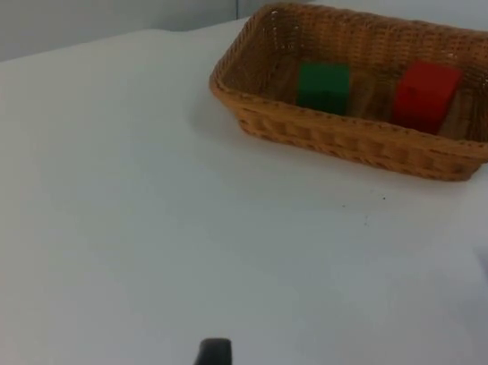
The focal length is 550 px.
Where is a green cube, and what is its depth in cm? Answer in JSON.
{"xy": [322, 82], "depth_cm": 54.8}
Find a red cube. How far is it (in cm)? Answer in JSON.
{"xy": [427, 85], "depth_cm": 53.5}
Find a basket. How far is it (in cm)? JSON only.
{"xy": [254, 78], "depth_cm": 62.0}
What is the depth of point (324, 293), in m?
0.463
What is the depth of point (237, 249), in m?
0.496
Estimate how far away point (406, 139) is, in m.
0.491
